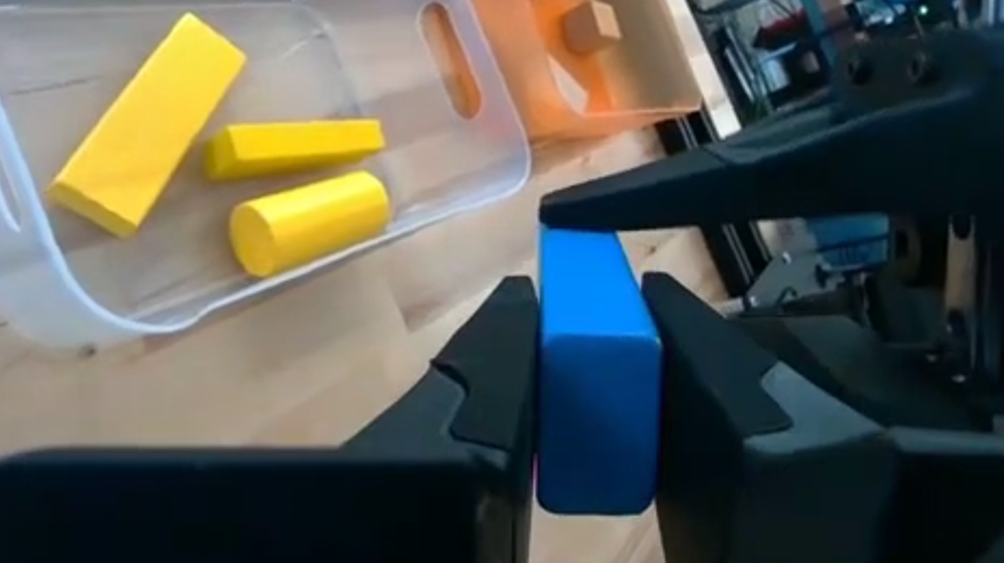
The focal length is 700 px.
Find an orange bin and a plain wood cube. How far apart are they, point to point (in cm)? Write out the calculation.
Orange bin: at (659, 70), depth ≈ 53.8 cm
Plain wood cube: at (588, 24), depth ≈ 52.0 cm
Offset in the image plane ≈ 6.4 cm
Depth offset = 53.8 - 52.0 = 1.8 cm
Distance = √(offset in the image plane² + depth offset²) = √(6.4² + 1.8²) = 6.6 cm
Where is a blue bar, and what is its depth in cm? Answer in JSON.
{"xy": [597, 363], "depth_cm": 7.9}
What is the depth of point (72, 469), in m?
0.034
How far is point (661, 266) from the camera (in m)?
0.536
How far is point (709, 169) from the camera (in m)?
0.135
